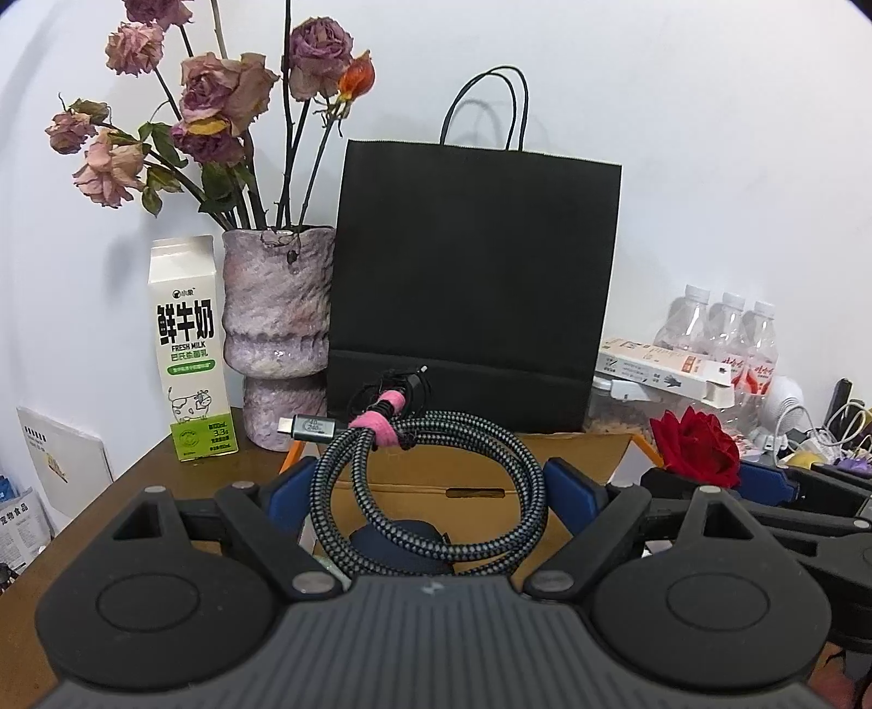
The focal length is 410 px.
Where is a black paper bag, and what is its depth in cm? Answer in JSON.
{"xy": [473, 283], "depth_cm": 35.3}
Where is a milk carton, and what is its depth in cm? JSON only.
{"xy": [188, 350], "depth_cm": 35.0}
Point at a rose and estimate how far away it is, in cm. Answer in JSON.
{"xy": [694, 448], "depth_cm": 15.5}
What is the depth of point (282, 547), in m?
0.068
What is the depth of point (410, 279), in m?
0.358
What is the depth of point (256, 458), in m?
0.404
